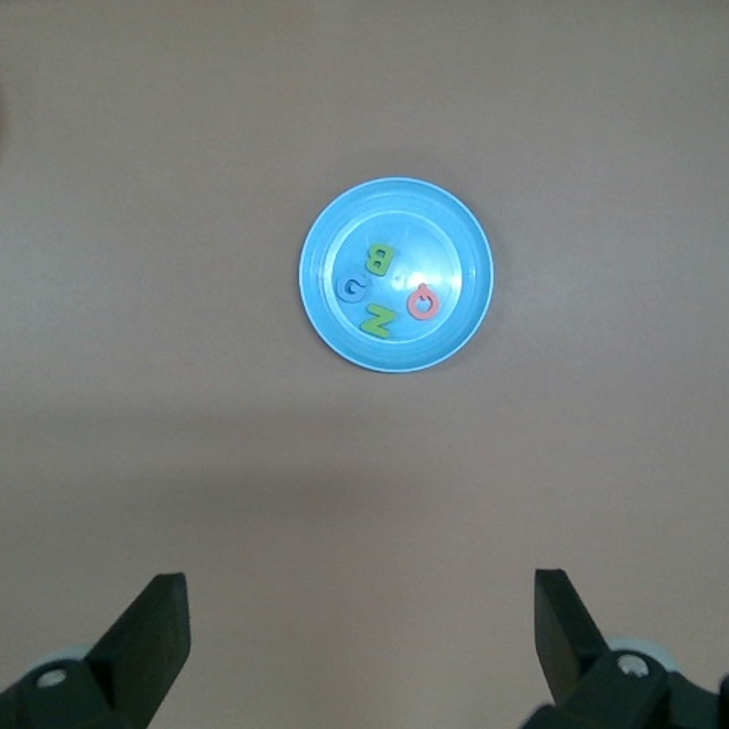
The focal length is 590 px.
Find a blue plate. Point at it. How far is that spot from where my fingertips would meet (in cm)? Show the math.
Where the fingertips would meet: pixel (361, 580), depth ~ 16.4 cm
Blue plate: pixel (442, 228), depth ~ 61.2 cm
Forward = object depth - fingertip depth = 61.2 - 16.4 = 44.8 cm
Right of the fingertips ~ 5.5 cm
Down from the fingertips ~ -20.4 cm
Distance = sqrt(forward**2 + right**2 + down**2) = sqrt(44.8**2 + 5.5**2 + (-20.4)**2) = 49.5 cm
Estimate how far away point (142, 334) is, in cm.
63.0
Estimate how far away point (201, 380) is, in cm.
63.2
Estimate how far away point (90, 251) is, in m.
0.626
